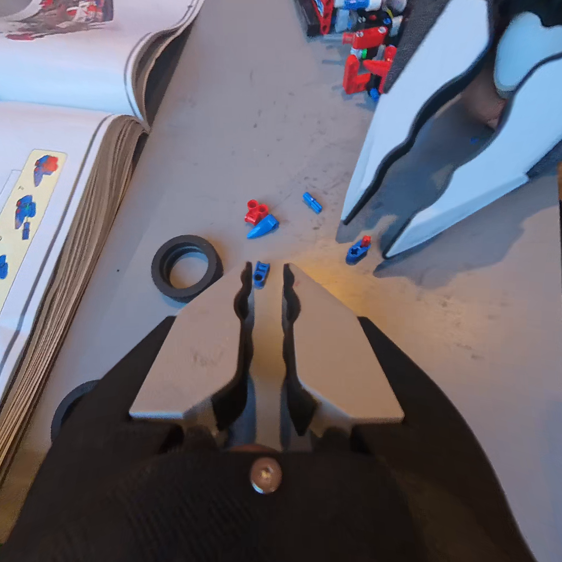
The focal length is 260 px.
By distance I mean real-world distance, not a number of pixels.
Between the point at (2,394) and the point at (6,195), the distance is 12.1 centimeters.
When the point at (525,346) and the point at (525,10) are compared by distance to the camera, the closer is the point at (525,10).
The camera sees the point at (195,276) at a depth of 17.2 centimeters.
